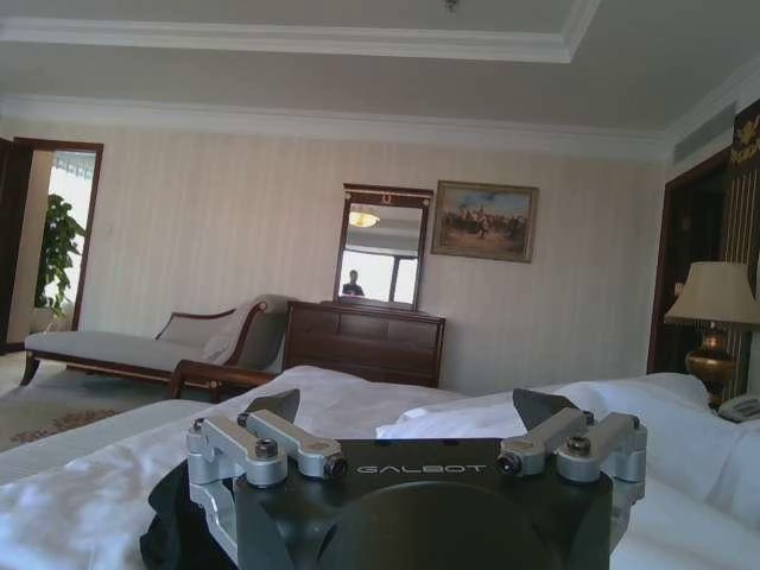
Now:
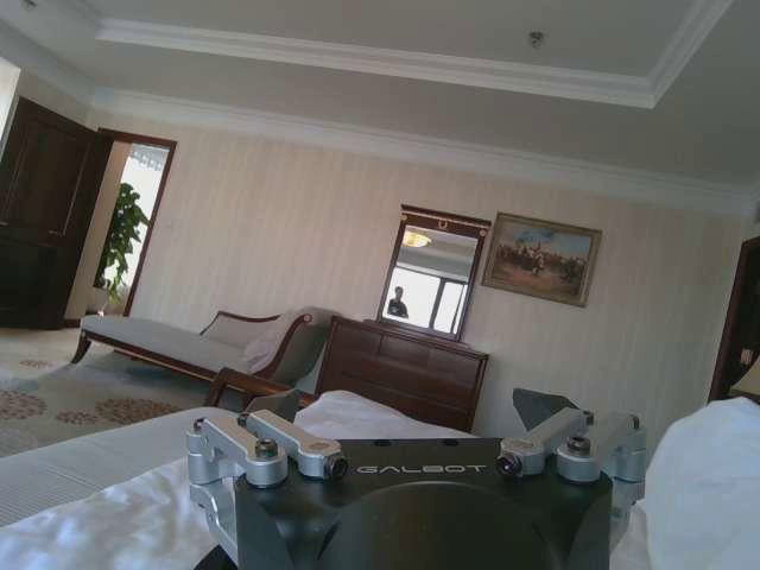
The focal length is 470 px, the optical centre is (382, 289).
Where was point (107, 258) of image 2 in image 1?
[45, 275]
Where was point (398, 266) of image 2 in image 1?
[349, 249]
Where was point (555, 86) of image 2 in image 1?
[476, 49]
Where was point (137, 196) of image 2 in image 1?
[68, 207]
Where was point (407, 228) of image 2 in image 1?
[353, 207]
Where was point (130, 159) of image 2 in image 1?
[55, 169]
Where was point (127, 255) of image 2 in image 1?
[67, 270]
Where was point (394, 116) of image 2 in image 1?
[325, 96]
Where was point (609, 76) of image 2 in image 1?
[526, 35]
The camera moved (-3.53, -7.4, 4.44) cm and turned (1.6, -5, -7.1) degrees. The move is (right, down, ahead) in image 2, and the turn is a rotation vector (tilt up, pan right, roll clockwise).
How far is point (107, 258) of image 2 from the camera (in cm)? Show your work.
Match in image 1: (45, 275)
Lens distortion: small
With the camera's turn undone = (45, 275) rotated by (-1.6, 5, 7.1) degrees = (107, 252)
Disparity in y = 252 - 258 = -6 px, too small to triangulate
Estimated depth: about 503.6 cm
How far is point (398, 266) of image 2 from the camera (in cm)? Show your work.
Match in image 1: (349, 249)
Lens distortion: small
With the camera's turn undone = (349, 249) rotated by (-1.6, 5, 7.1) degrees = (394, 261)
Disparity in y = 261 - 266 = -5 px, too small to triangulate
Estimated depth: about 372.2 cm
